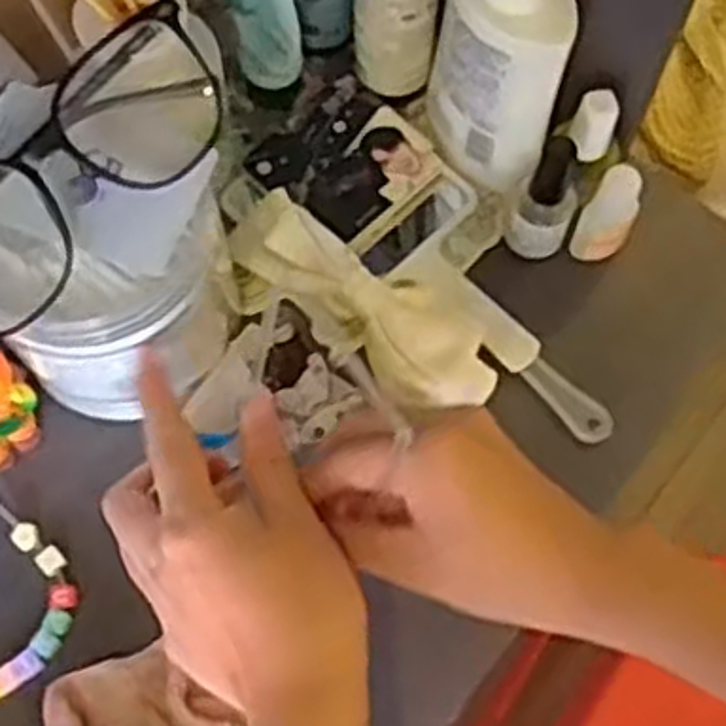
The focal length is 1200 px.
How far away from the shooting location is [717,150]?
0.935m

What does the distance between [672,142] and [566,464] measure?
0.484 metres

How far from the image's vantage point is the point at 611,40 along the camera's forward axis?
0.475 metres

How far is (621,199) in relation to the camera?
51.0 cm

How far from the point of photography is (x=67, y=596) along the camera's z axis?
0.491 meters

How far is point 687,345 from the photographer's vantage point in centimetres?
143.0

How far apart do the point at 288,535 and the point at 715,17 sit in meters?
0.708

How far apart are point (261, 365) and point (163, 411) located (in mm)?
92

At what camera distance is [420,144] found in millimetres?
549

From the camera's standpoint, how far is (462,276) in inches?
21.14

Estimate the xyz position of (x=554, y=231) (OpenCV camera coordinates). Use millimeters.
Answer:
(85, -58, 527)

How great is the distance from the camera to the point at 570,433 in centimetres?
52.2

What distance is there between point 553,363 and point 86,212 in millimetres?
214

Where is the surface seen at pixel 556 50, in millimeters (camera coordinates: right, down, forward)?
(76, -123, 466)

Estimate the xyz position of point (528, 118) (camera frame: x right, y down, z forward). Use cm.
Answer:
(7.0, -10.4, 50.2)

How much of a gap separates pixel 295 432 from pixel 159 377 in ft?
0.280

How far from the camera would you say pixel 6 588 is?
0.507 m
